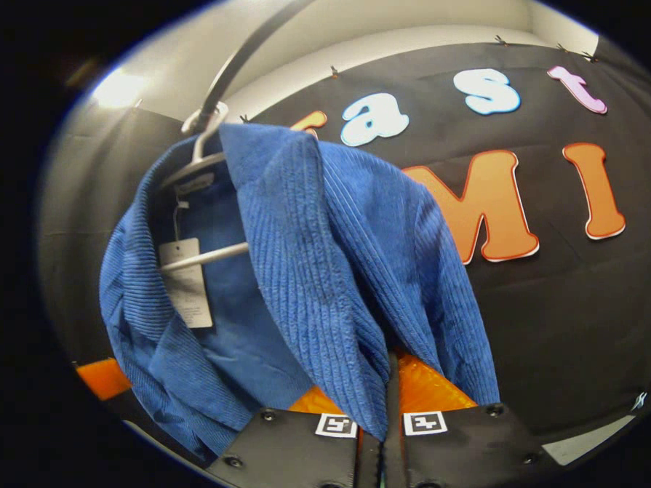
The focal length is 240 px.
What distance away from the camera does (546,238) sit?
1.287 ft

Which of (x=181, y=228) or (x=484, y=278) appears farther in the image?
(x=484, y=278)

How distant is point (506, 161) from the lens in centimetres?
45.2

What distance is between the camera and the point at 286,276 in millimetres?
98

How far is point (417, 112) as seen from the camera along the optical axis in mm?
606

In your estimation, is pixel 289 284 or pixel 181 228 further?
pixel 181 228

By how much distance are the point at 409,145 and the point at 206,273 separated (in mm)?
665

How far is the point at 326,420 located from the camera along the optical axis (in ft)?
0.20

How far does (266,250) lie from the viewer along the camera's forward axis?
4.13 inches

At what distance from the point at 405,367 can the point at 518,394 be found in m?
0.75

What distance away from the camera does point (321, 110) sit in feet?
2.77

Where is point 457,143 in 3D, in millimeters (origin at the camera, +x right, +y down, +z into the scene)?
(359, -337, 536)

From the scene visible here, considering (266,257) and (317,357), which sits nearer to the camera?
(317,357)

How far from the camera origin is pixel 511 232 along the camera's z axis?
17.80 inches

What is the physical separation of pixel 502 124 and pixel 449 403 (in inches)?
29.82

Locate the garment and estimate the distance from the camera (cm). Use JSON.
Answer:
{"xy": [318, 273], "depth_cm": 9.5}

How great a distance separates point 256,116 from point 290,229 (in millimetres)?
1386

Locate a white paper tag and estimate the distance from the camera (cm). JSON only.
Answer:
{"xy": [187, 281], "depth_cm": 20.5}

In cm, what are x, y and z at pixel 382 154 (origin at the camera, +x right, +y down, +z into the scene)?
(16.9, -32.4, 67.4)
